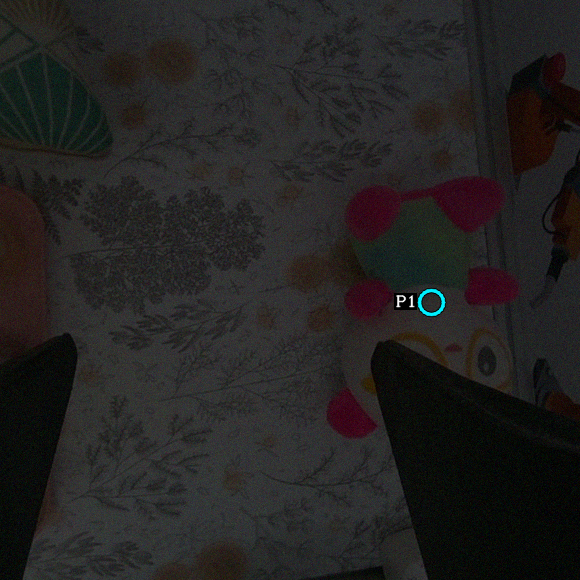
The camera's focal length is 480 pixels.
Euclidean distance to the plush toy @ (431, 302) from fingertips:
22 centimetres
